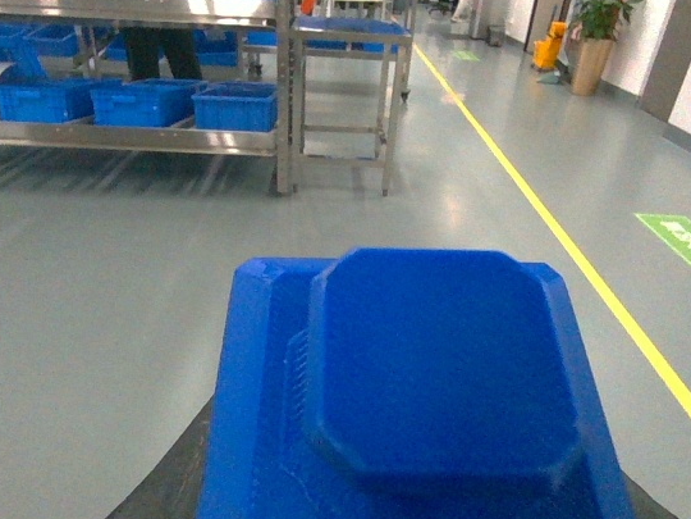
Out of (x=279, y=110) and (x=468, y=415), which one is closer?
(x=468, y=415)

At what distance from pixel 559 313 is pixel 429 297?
0.68 inches

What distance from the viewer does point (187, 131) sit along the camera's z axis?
2.312 meters

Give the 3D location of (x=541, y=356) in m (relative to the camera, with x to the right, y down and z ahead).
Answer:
(0.024, 0.012, 0.064)

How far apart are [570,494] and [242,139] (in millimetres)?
2397

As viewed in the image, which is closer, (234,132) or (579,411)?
(579,411)

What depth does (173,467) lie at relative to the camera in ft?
0.211

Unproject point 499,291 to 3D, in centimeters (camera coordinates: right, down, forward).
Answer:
(2.0, 0.4, 6.7)

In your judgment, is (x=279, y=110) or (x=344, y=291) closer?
(x=344, y=291)

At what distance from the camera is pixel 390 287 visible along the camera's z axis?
6.5cm

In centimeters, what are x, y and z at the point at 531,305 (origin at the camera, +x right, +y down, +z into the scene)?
(2.4, 0.6, 6.7)

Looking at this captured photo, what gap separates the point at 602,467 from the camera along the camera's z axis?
66 millimetres

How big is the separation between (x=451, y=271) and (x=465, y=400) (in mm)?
16

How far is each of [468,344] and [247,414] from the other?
29 mm

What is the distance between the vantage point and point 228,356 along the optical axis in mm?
65

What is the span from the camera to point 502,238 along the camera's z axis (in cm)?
238.8

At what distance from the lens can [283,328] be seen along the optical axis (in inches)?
2.65

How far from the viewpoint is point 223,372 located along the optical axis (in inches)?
2.53

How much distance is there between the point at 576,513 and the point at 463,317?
0.028 m

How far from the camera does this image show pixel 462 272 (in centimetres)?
6.7

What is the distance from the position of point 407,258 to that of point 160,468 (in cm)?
4.2
